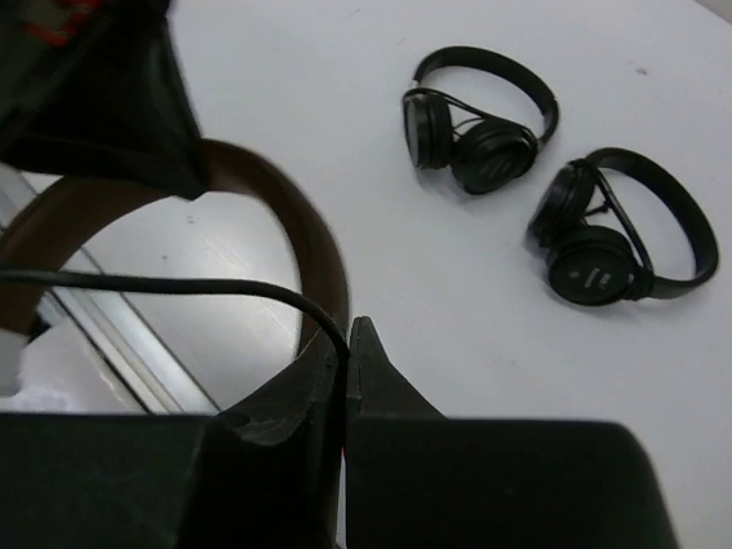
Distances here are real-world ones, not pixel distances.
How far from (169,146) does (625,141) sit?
477 millimetres

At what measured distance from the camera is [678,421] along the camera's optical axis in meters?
0.412

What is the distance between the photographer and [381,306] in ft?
1.425

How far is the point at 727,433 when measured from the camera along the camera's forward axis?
1.350 feet

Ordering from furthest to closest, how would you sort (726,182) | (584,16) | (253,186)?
1. (584,16)
2. (726,182)
3. (253,186)

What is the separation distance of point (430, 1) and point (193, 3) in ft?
0.868

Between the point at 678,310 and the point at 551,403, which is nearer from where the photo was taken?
the point at 551,403

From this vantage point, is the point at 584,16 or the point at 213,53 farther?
the point at 584,16

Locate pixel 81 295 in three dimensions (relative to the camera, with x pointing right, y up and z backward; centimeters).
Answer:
(-23.9, -1.7, -42.5)

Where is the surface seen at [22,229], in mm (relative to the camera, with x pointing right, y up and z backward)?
(-140, 18, -205)

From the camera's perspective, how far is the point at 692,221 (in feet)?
1.521

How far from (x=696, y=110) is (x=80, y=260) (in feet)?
2.068

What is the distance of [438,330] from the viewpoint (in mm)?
429

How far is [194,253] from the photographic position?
1.451ft

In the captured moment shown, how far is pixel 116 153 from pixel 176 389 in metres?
0.261

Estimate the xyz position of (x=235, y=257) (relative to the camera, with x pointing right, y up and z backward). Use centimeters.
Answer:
(-11.4, 1.5, -44.3)

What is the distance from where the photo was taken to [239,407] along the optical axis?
8.3 centimetres

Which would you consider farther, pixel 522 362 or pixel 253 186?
pixel 522 362

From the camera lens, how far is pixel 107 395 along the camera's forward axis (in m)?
0.393

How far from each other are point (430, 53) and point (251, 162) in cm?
37.2

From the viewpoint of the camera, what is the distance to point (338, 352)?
0.112 metres

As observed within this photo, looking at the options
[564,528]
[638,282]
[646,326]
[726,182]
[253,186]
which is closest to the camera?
[564,528]

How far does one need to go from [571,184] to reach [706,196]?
0.185 metres
